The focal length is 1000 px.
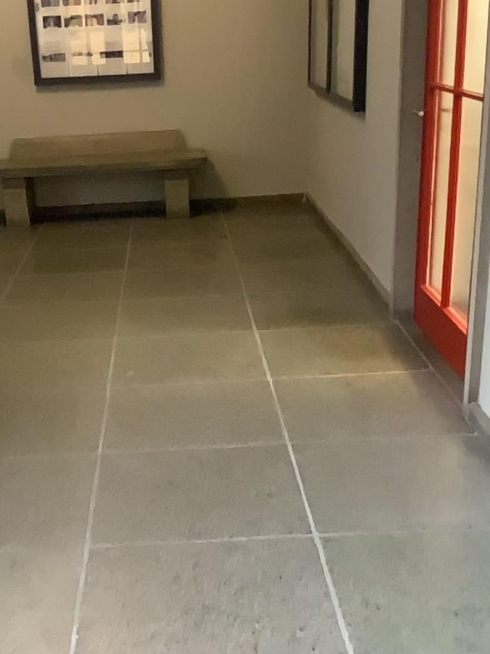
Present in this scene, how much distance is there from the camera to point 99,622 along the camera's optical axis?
101 inches

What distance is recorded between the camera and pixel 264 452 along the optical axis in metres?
3.56

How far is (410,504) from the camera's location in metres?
3.15

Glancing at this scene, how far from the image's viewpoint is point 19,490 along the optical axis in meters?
3.29

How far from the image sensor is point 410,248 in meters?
4.45

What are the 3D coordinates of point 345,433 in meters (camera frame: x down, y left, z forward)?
(0.39, -0.37, 3.69)

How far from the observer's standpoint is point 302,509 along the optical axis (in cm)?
314

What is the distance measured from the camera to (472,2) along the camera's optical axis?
346cm

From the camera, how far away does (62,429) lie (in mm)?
3782

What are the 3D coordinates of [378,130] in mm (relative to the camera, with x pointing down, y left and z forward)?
(-944, -640, 4987)

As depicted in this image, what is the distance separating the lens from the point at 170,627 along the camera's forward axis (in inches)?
99.6

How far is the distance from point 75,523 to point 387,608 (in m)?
1.02

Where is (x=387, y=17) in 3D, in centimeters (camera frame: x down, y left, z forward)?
(-143, -66, 484)
